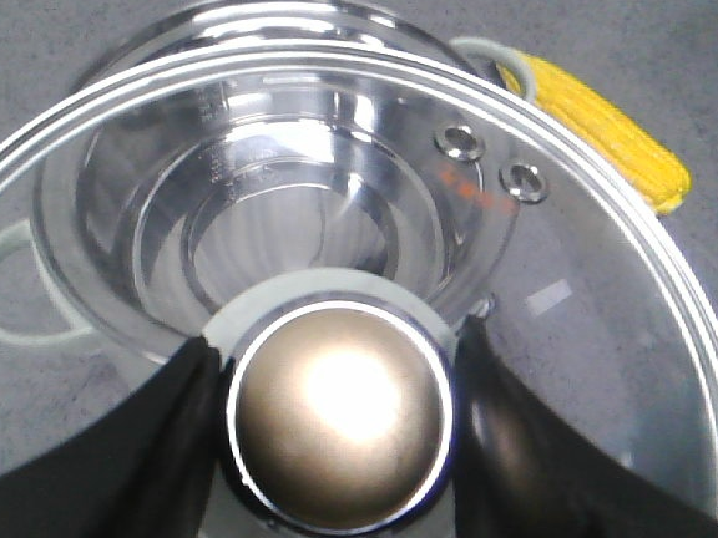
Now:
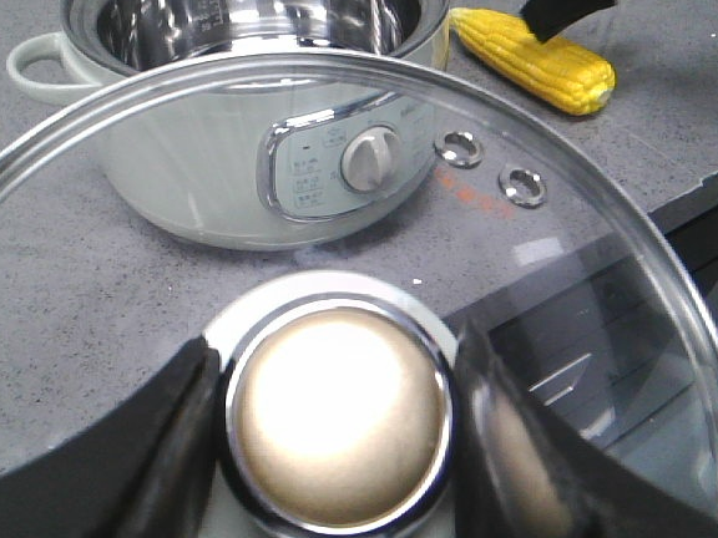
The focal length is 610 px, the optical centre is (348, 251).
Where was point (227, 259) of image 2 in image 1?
hidden
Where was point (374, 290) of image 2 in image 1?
moved
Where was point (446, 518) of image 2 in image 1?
moved
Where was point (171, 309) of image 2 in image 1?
hidden
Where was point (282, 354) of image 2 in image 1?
moved
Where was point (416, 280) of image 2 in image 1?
hidden
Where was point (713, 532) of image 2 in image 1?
on the gripper
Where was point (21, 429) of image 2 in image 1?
out of view
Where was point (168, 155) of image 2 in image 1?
hidden
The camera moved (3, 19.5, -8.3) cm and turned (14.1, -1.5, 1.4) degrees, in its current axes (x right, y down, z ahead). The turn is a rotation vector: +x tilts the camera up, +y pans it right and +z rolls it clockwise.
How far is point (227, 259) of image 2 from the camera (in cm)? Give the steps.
In image 1: hidden, so can't triangulate
Depth by eye ≈ 41.1 cm
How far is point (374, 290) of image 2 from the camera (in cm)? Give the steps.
In image 1: it moved, so can't triangulate
Depth by eye ≈ 12.1 cm
